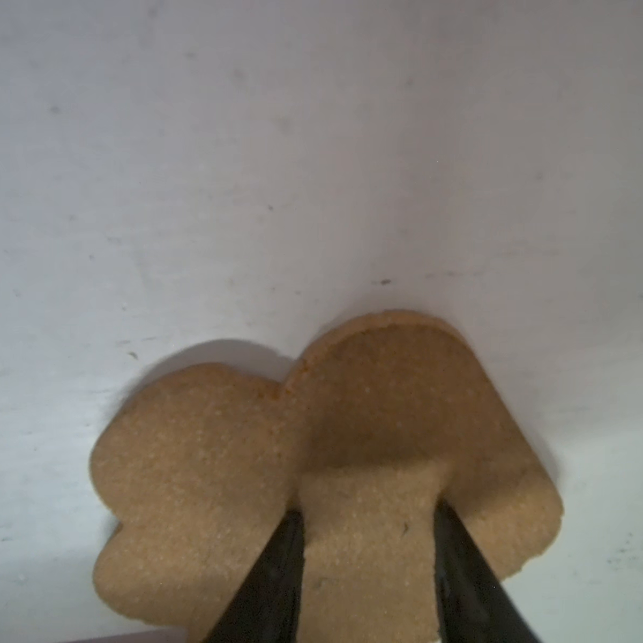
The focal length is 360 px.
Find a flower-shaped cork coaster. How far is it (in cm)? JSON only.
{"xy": [382, 430], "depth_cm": 7.9}
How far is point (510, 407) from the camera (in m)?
0.086
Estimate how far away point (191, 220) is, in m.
0.062
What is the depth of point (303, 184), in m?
0.061
